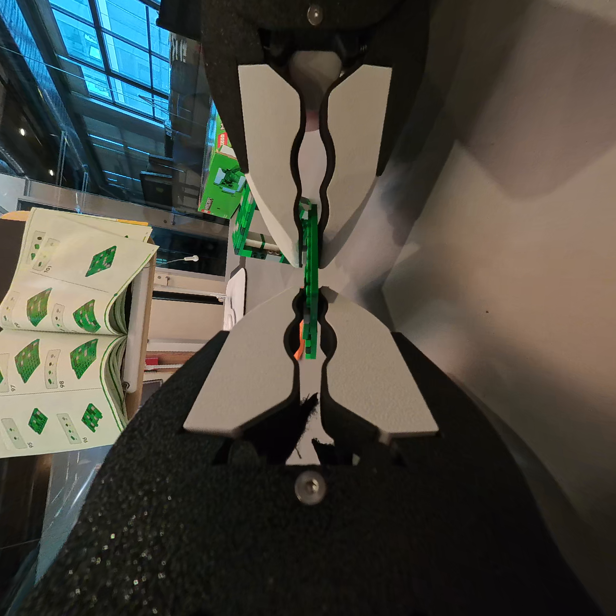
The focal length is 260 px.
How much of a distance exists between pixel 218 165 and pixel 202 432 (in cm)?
46.1

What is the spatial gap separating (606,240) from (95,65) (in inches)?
248.84

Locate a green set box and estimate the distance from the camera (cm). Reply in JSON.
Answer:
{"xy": [221, 186], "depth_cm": 48.8}

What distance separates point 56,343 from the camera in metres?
0.371

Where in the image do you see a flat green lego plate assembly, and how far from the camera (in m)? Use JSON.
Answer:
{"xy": [311, 277], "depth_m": 0.115}

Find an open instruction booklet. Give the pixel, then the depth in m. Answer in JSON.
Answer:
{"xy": [66, 333], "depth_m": 0.388}

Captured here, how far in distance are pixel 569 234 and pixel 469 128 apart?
0.071 meters

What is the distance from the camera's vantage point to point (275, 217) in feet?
0.438

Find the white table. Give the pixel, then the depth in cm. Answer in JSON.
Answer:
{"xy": [500, 300], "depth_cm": 10.5}

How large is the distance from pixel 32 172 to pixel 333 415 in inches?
217.91

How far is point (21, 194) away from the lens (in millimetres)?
2795

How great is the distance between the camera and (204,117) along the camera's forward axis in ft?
11.231

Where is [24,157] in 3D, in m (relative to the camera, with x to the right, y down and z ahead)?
(-3.826, -2.040, 3.492)

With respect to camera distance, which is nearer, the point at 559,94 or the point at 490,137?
the point at 559,94

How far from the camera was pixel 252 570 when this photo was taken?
0.040 metres

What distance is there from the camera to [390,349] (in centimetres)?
8.8

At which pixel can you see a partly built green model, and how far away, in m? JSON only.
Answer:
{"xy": [247, 240], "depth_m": 0.261}

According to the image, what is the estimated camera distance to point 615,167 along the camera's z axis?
8.0 centimetres

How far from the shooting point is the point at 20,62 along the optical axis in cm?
324.9

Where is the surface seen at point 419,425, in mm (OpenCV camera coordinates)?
(28, 29, 64)

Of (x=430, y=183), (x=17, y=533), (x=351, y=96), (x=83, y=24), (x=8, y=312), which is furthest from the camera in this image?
(x=83, y=24)

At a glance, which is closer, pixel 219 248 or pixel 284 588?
pixel 284 588
